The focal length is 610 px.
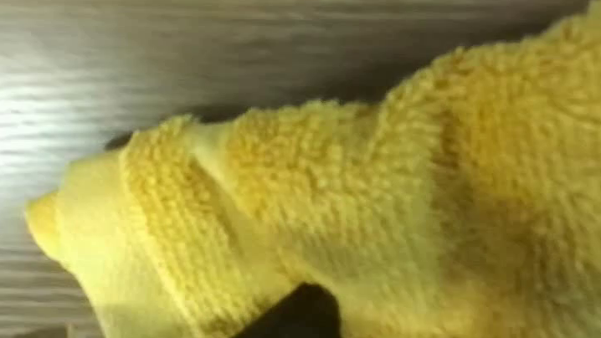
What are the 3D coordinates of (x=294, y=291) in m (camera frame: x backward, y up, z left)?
(-0.129, -0.026, 0.001)

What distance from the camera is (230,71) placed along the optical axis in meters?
0.134

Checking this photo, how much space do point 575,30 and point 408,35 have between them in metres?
0.032

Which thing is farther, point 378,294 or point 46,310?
point 46,310

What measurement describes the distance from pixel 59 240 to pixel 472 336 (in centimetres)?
9.2

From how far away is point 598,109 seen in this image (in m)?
0.099

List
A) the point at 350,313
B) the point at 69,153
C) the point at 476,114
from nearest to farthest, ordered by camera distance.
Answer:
the point at 476,114, the point at 350,313, the point at 69,153

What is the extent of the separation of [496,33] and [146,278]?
0.290 feet

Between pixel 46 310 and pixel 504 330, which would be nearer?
pixel 504 330

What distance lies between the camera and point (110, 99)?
144 mm

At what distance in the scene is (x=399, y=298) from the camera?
0.406 ft

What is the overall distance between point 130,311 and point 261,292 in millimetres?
31

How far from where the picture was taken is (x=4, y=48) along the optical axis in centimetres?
14.6

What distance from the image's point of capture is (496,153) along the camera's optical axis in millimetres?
107

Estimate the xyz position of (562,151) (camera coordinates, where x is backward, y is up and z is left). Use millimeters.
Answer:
(-102, 3, -45)

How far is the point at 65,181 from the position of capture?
0.141 m

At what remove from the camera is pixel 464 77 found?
10.9cm

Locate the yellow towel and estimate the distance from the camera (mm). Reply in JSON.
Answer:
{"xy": [472, 219], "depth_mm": 114}
